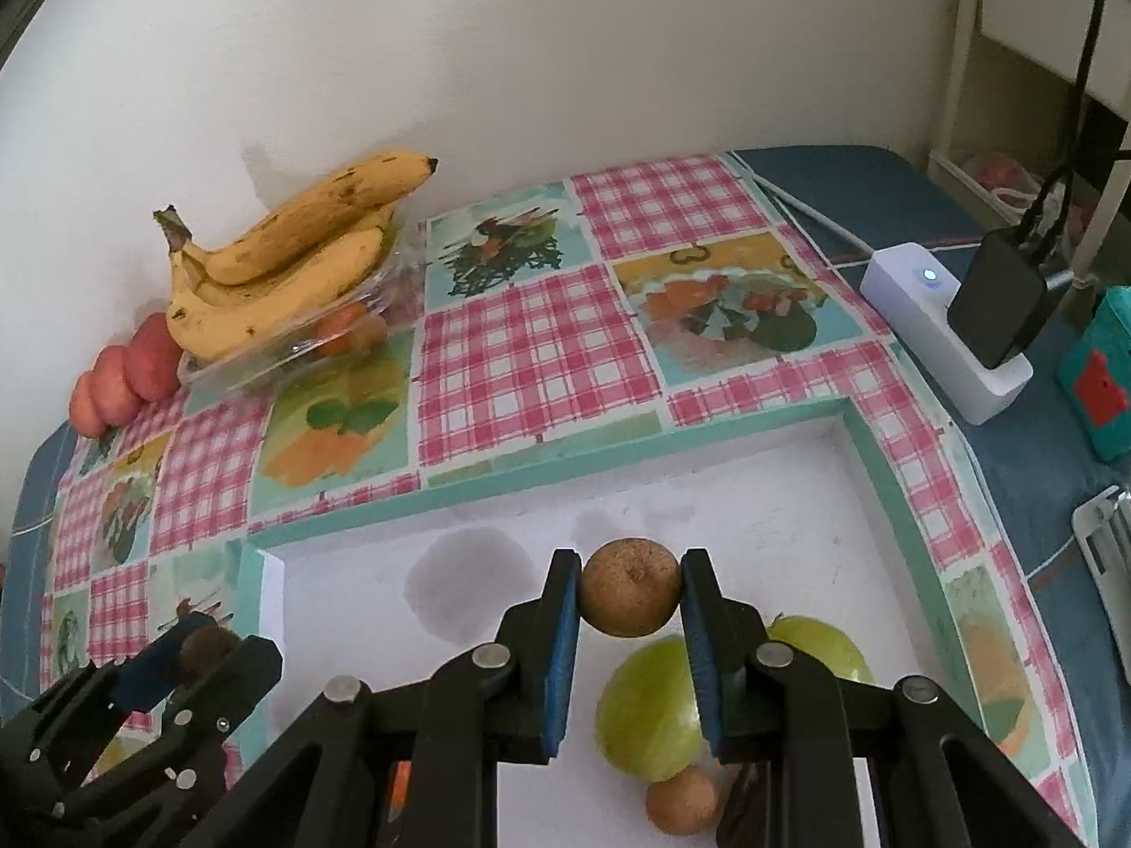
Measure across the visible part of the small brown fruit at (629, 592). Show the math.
Real span ≈ 2.5 cm
Endpoints: (629, 537), (629, 637)
Apparent span = 637 - 537 = 100 px
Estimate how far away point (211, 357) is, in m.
0.220
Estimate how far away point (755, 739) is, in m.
0.065
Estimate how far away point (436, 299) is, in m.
0.305
